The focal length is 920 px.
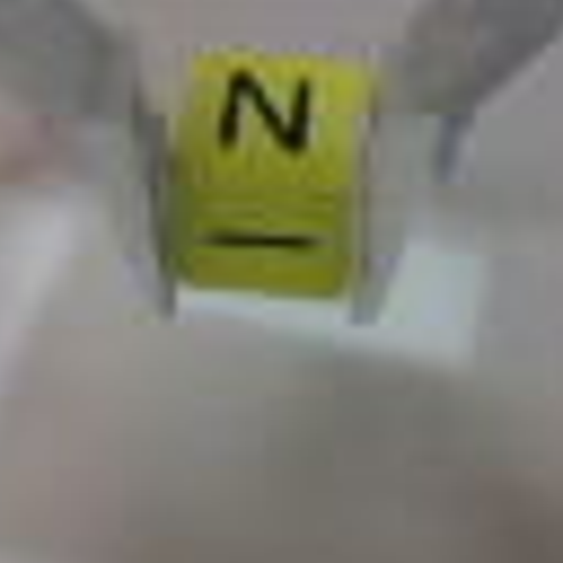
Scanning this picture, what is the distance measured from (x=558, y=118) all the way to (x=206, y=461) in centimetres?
14.1

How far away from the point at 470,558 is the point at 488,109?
12.9 cm

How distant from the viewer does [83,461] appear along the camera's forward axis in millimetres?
220

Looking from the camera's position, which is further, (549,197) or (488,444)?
(549,197)

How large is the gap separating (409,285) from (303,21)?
8.6 centimetres

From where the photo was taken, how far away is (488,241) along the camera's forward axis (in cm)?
28.6

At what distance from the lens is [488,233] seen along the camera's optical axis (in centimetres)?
28.8

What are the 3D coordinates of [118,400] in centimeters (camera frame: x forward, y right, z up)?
(23.3, -4.1, -3.0)

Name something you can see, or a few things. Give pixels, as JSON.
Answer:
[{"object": "yellow block", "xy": [277, 180]}]

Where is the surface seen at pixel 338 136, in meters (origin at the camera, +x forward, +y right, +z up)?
(0.168, 0.010, 0.027)

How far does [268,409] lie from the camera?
0.235m

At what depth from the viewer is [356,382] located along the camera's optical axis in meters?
0.243

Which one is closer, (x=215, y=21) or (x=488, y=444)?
(x=488, y=444)

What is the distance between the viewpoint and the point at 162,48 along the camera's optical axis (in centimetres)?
28.8

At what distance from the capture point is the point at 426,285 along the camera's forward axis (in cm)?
26.9

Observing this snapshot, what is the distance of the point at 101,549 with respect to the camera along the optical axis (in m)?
0.206

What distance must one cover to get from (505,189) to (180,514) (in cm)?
14.3
